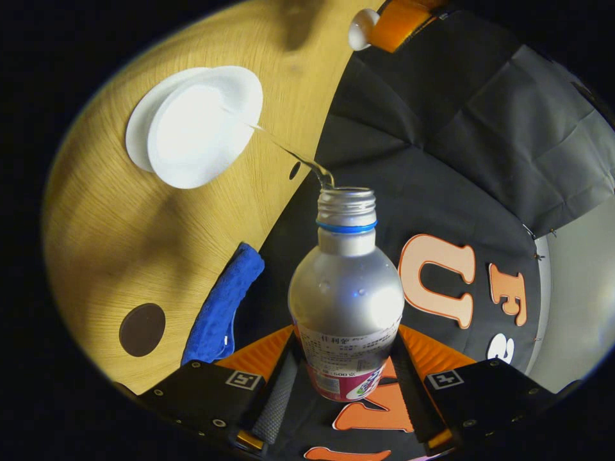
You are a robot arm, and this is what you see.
the point at 449,368 z distance from camera (centimetres): 5.5
sensor-to-point at 363,102 distance (centimetres): 55.3
range to the point at 419,351 (centimetres): 7.6
